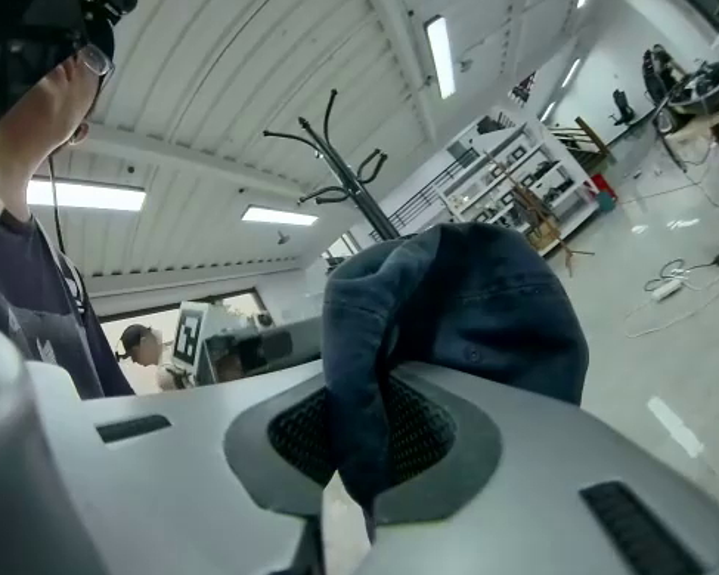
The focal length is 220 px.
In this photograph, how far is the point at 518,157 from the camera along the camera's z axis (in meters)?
2.54

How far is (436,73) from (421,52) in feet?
1.07

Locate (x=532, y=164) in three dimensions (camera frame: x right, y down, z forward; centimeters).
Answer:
(274.3, -185.4, 261.3)

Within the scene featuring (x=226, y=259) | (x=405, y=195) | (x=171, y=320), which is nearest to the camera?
(x=171, y=320)

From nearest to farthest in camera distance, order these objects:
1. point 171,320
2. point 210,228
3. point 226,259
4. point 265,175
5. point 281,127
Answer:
point 281,127 → point 265,175 → point 210,228 → point 171,320 → point 226,259

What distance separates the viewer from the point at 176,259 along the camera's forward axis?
256.7cm

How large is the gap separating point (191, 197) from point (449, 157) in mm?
7738

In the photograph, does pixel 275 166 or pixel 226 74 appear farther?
pixel 275 166

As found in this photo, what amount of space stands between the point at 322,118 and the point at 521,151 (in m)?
2.95

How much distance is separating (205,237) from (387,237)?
2939mm

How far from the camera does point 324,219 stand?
164.25 inches

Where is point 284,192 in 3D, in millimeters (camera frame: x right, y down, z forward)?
(-928, -1121, 2484)

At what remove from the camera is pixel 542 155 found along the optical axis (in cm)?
258.6

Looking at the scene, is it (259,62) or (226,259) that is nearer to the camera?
(259,62)

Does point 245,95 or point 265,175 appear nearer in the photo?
point 245,95

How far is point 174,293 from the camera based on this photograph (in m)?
2.86

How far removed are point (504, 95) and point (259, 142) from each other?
4.07m

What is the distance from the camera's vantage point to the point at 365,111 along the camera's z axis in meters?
2.13

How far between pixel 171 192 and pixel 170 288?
5.760 ft

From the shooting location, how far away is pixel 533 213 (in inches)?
76.51

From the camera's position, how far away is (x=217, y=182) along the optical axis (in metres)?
1.95

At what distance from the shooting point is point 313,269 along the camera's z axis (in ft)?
18.42

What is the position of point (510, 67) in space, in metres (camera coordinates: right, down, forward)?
(2.537, -3.608, 2.166)
